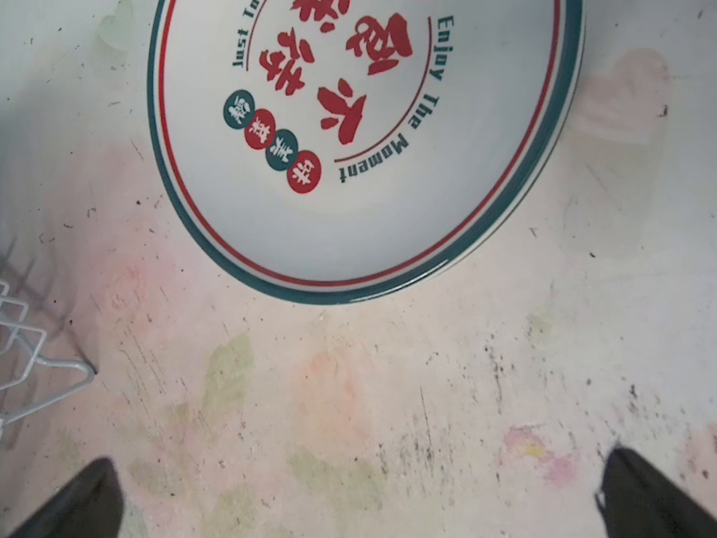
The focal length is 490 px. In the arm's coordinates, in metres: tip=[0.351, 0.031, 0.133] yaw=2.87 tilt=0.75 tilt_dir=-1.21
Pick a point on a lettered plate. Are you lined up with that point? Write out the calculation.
Lettered plate: at (364, 44)
Going straight down, the gripper lands at: (494, 363)
Error right in the picture ~ -0.046 m
Error up in the picture ~ 0.127 m
Picture right, in the arm's axes = (cos(yaw), sin(yaw)) = (cos(2.87), sin(2.87)) = (-0.963, 0.268)
Picture up, in the arm's axes = (-sin(yaw), cos(yaw)) = (-0.268, -0.963)
Move = error right * picture right + error up * picture up = -0.046 * (-0.963, 0.268) + 0.127 * (-0.268, -0.963) = (0.010, -0.135) m
Target = tip + move = (0.351, 0.031) + (0.010, -0.135) = (0.361, -0.104) m
Distance to move = sqrt(0.010**2 + (-0.135)**2) = 0.135 m
Lined up (within 0.02 m)? 0.135 >= 0.02, so no
